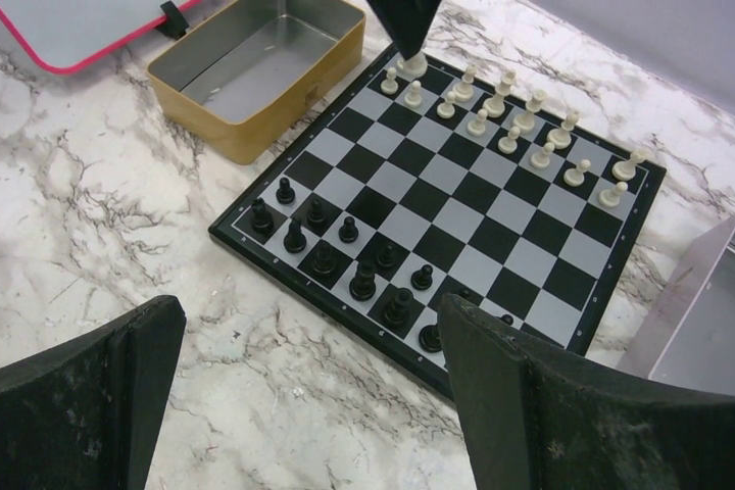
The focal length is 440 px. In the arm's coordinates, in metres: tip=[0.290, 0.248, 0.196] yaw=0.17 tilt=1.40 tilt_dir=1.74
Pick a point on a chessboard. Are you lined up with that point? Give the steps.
Chessboard: pixel (419, 203)
Going straight down, the gripper lands at: (310, 407)
Offset right in the image: about 0.088 m
Offset up in the image: about 0.155 m
Image right, in the arm's axes = (cos(yaw), sin(yaw)) = (cos(0.17), sin(0.17)) = (0.986, 0.169)
Image up, in the arm's axes = (-sin(yaw), cos(yaw)) = (-0.169, 0.986)
Move = offset right * image right + offset up * image up = 0.088 * (0.986, 0.169) + 0.155 * (-0.169, 0.986) = (0.061, 0.168) m
Goal = tip + move = (0.290, 0.248) + (0.061, 0.168) = (0.351, 0.416) m
Distance to move = sqrt(0.061^2 + 0.168^2) = 0.179 m
Lined up (within 0.02 m)? 0.179 >= 0.02, so no
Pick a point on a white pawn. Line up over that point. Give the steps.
White pawn: pixel (575, 173)
Going straight down, the gripper lands at: (310, 407)
Offset right in the image: about 0.222 m
Offset up in the image: about 0.183 m
Image right, in the arm's axes = (cos(yaw), sin(yaw)) = (cos(0.17), sin(0.17)) = (0.986, 0.169)
Image up, in the arm's axes = (-sin(yaw), cos(yaw)) = (-0.169, 0.986)
Move = offset right * image right + offset up * image up = 0.222 * (0.986, 0.169) + 0.183 * (-0.169, 0.986) = (0.188, 0.218) m
Goal = tip + move = (0.290, 0.248) + (0.188, 0.218) = (0.478, 0.466) m
Distance to move = sqrt(0.188^2 + 0.218^2) = 0.288 m
Lined up before the move (within 0.02 m)? 0.288 >= 0.02, so no
